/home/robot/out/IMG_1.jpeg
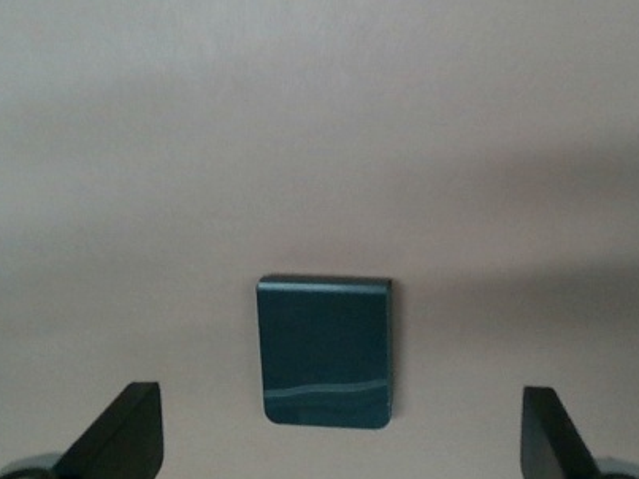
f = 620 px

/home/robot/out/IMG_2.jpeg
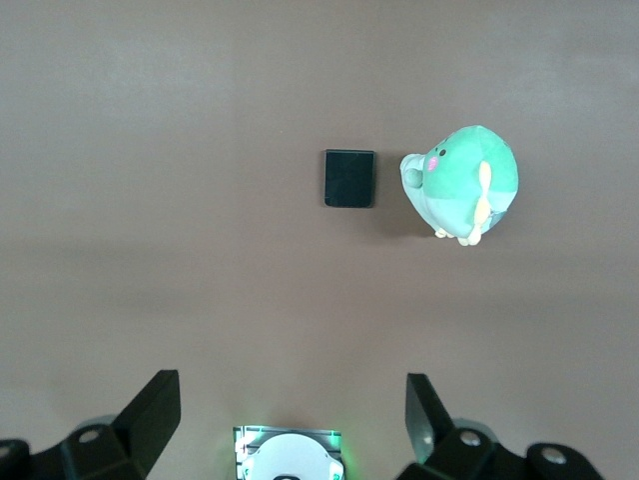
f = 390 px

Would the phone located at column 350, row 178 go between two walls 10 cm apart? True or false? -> true
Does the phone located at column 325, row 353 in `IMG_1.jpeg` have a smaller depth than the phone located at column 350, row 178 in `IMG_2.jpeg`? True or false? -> true
